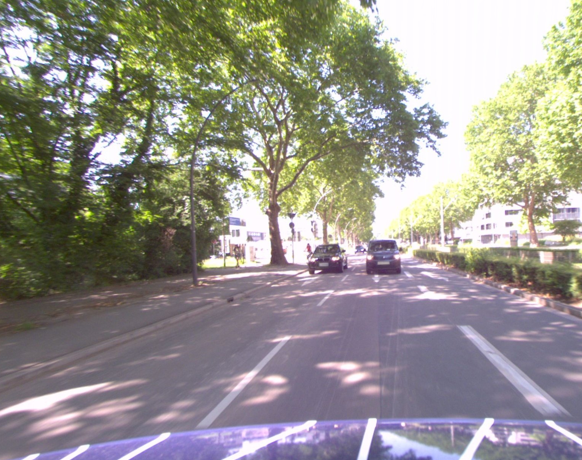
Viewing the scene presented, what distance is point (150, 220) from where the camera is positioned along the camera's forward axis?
59.1 feet

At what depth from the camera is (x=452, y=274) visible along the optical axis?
1523 centimetres

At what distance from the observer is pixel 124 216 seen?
1683 cm

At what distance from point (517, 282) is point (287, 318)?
753cm

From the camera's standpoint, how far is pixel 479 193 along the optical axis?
144 ft

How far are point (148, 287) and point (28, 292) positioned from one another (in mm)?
4120

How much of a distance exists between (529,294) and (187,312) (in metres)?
9.22

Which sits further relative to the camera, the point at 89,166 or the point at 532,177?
the point at 532,177

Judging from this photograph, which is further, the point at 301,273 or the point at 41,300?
the point at 301,273

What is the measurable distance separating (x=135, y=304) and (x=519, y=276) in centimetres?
1164

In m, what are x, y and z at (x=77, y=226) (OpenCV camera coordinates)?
(-7.73, -0.07, 15.60)

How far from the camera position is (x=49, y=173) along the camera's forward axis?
548 inches

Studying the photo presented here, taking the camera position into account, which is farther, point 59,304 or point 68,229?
point 68,229

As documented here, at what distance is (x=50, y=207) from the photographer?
13651mm

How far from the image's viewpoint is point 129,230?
18263 millimetres

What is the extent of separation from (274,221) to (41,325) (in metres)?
18.7

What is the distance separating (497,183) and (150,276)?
40700mm

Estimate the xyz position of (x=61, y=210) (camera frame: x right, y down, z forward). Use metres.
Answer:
(-7.09, -0.58, 13.42)

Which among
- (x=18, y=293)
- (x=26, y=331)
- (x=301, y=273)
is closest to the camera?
(x=26, y=331)

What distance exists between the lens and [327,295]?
458 inches

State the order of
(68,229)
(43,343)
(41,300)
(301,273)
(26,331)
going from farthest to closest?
(301,273)
(68,229)
(41,300)
(26,331)
(43,343)

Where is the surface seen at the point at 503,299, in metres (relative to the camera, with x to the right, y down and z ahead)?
(5.92, 1.93, 8.44)

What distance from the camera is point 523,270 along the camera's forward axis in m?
9.20
